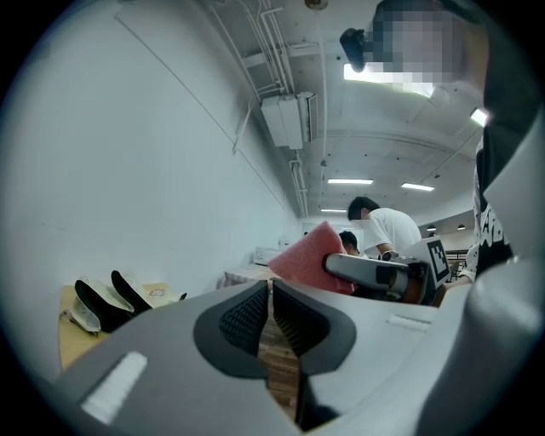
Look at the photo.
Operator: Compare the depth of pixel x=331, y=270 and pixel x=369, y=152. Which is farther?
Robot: pixel x=369, y=152
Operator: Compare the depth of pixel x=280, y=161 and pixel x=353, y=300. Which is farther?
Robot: pixel x=280, y=161
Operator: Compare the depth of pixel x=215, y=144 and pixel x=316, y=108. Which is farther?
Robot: pixel x=316, y=108
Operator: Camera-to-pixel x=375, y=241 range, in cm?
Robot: 54.5 cm
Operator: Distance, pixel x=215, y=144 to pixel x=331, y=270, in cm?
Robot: 135.8 cm
